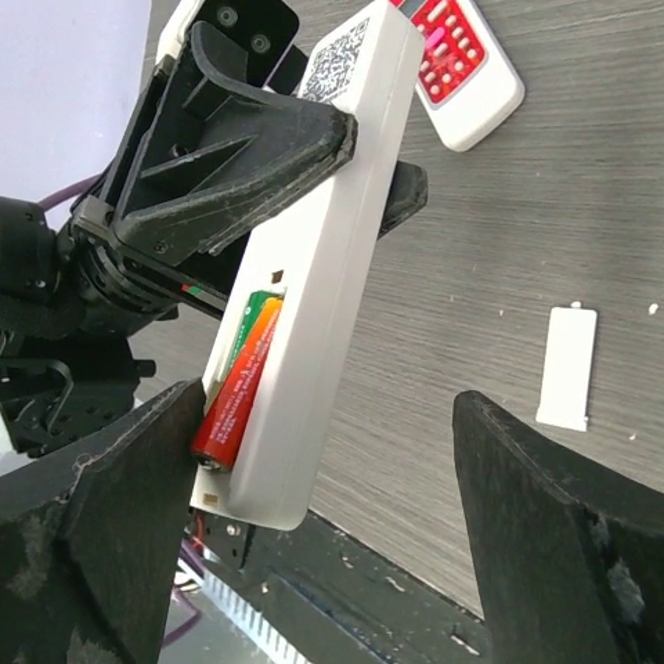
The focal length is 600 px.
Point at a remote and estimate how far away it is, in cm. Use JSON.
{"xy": [471, 89], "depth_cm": 34.2}
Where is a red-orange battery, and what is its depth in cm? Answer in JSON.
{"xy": [226, 418], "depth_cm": 13.7}
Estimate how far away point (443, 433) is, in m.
0.36
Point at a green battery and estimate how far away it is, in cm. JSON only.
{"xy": [259, 296], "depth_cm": 15.7}
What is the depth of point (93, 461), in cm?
9.3
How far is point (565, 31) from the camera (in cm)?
32.0
